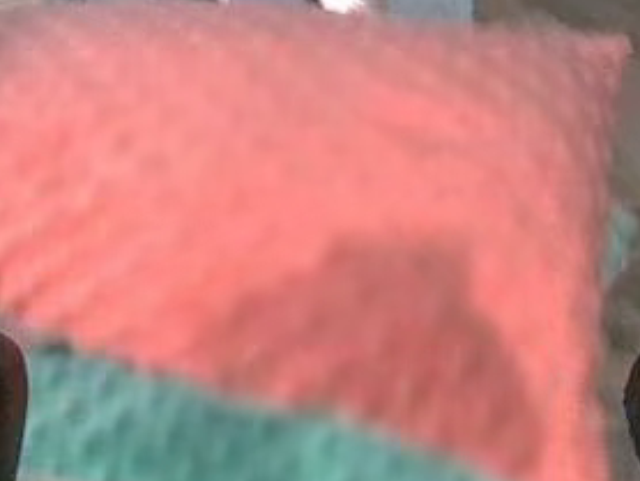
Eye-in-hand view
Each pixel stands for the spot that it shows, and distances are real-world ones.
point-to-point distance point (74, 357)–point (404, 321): 6.6 inches
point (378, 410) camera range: 12.3 inches
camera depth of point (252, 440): 15.0 inches
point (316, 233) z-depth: 13.2 inches
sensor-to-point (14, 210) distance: 14.4 inches
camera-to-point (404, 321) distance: 12.5 inches
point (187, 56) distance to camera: 16.4 inches
